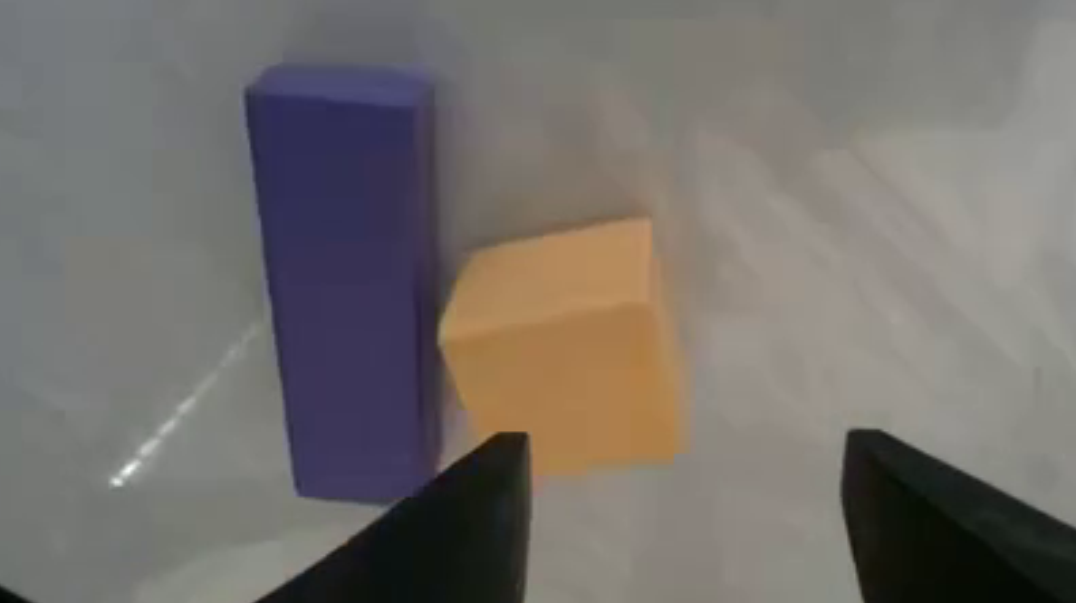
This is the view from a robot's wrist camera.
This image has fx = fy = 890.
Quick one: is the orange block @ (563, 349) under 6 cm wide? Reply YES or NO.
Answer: YES
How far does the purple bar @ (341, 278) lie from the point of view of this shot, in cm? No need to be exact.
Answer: 13 cm
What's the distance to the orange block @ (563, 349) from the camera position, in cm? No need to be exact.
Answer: 12 cm
